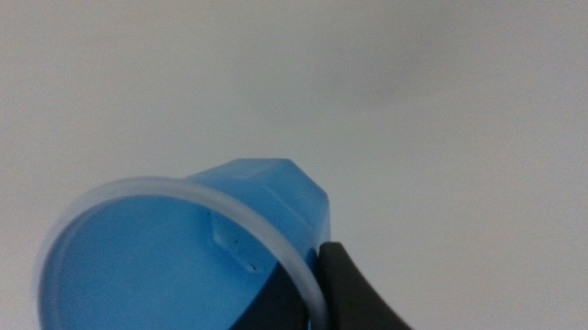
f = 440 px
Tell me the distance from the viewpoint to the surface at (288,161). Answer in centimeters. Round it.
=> Somewhere near 23 cm.
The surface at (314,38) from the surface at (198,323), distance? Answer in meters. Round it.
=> Best guess: 0.15 m.
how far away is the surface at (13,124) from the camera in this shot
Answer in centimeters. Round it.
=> About 25 cm from the camera.
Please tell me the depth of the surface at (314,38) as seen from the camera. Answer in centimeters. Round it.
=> Around 22 cm.
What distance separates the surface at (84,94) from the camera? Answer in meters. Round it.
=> That's 0.24 m.
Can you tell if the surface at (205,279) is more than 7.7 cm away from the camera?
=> Yep.
